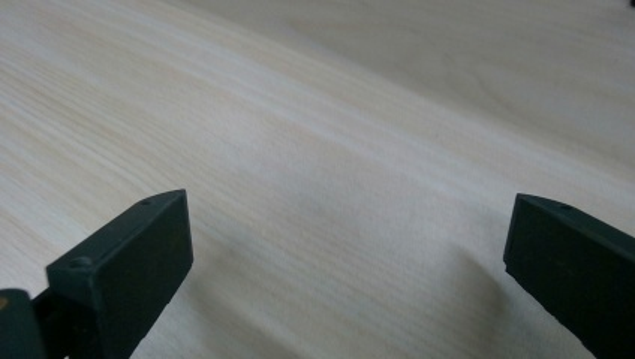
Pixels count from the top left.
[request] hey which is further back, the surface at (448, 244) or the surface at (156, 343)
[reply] surface at (448, 244)
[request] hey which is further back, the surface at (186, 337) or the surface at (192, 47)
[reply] surface at (192, 47)
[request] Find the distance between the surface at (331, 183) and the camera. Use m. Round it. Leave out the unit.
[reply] 0.18
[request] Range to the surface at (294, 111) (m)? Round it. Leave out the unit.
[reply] 0.20
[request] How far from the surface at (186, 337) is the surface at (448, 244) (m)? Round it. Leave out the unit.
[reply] 0.13
